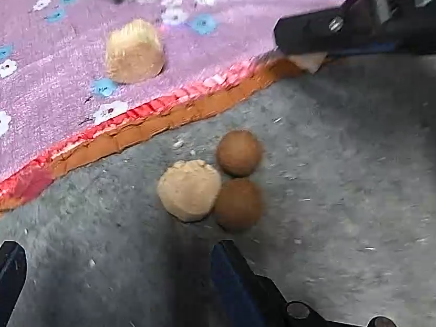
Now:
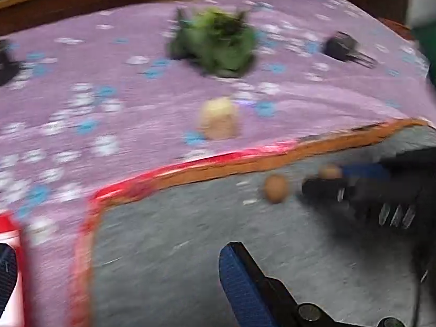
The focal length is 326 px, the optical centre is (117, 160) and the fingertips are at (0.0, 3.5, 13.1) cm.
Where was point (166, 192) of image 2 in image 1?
[68, 180]
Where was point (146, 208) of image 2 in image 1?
[43, 211]
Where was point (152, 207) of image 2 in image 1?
[50, 208]
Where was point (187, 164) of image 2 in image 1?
[92, 130]
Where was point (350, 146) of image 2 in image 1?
[332, 58]
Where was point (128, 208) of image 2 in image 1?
[19, 215]
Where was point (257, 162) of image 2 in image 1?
[195, 105]
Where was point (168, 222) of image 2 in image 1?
[75, 226]
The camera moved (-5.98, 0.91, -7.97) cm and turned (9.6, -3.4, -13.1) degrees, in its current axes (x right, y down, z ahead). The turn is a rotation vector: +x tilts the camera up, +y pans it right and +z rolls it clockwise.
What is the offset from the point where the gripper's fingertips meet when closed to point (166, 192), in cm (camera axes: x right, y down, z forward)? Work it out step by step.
Match in image 1: (68, 180)
Lens distortion: small
With the camera's turn undone = (68, 180) rotated by (-9.6, 3.4, 13.1) degrees = (77, 225)
Disparity in x = 77 − 166 = -89 px
Pixels from centre = 77 − 117 = -40 px
Depth = (focal length × move right − pixels from centre × move ahead) / disparity = (326 × (-5.98) − (-40) × (-7.97)) / (-89) = (-1949.48 − 318.8) / (-89) = -2268.28 / (-89) = 25.5 cm
Right of the camera = (x − centre x) × depth / focal length = (166 − 117) × 25.5 / 326 = 3.8 cm
Down from the camera = (y − centre y) × depth / focal length = (192 − 160) × 25.5 / 326 = 2.5 cm
From the fingertips = (right, down, depth) − fingertips = (3.8, 2.5, 25.5) − (0.0, 3.5, 13.1) = (3.8, -1.0, 12.4) cm
Between the fingers? no
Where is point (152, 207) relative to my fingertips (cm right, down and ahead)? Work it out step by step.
Match in image 1: (50, 208)
Lens distortion: small
With the camera's turn undone = (50, 208) rotated by (-9.6, 3.4, 13.1) degrees = (52, 249)
Disparity in x = 52 − 152 = -100 px
Pixels from centre = 52 − 117 = -65 px
Depth = (focal length × move right − pixels from centre × move ahead) / disparity = (326 × (-5.98) − (-65) × (-7.97)) / (-100) = (-1949.48 − 518.05) / (-100) = -2467.53 / (-100) = 24.7 cm
Right of the camera = (x − centre x) × depth / focal length = (152 − 117) × 24.7 / 326 = 2.7 cm
Down from the camera = (y − centre y) × depth / focal length = (207 − 160) × 24.7 / 326 = 3.6 cm
From the fingertips = (right, down, depth) − fingertips = (2.7, 3.6, 24.7) − (0.0, 3.5, 13.1) = (2.7, 0.1, 11.6) cm
Between the fingers? no
